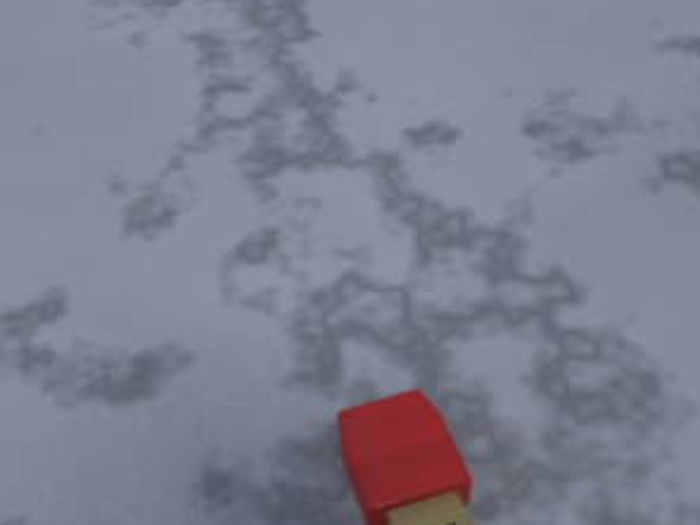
What distance is the USB stick at (x=411, y=485) from the camera at? A rough figure will do.

Approximately 191 mm.

what is distance of the spot at pixel (x=274, y=39) to the camera
A rough figure will do.

Approximately 286 mm.

Need depth of the spot at pixel (x=110, y=457) from the camera. A rough figure will do.

Approximately 206 mm.

As seen in the photo, which lies farther from the camera: the spot at pixel (x=240, y=131) or the spot at pixel (x=257, y=357)?

The spot at pixel (x=240, y=131).

Distance of the spot at pixel (x=278, y=378) from the lens? A rough figure will do.

Approximately 216 mm.

The spot at pixel (x=186, y=416) or the spot at pixel (x=620, y=3): which one is farther away from the camera?

The spot at pixel (x=620, y=3).

